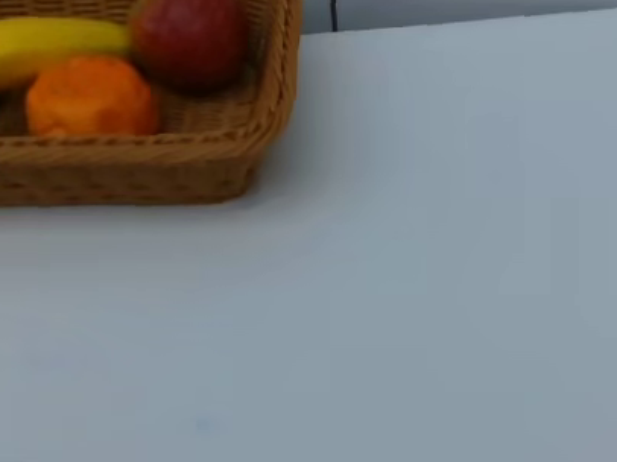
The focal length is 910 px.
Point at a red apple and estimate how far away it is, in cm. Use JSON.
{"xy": [189, 23], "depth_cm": 56.7}
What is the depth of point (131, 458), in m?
0.440
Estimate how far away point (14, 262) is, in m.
0.534
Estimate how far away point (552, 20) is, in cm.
66.8
